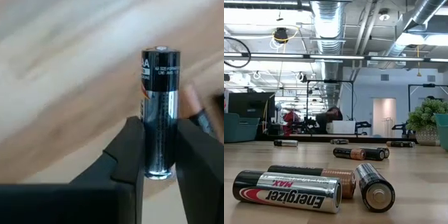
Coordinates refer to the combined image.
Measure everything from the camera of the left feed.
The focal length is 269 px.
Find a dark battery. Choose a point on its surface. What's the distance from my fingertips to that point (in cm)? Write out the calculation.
Where the fingertips would meet: at (157, 132), depth ≈ 11.0 cm
Dark battery: at (160, 112), depth ≈ 9.3 cm
Ahead = object depth - fingertip depth = 9.3 - 11.0 = -1.7 cm
Right of the fingertips ≈ -0.1 cm
Down from the fingertips ≈ -1.0 cm
Total distance = √(ahead² + right² + down²) = √((-1.7)² + (-0.1)² + (-1.0)²) = 2.0 cm
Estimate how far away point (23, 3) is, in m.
0.143
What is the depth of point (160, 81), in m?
0.093
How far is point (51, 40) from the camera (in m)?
0.144
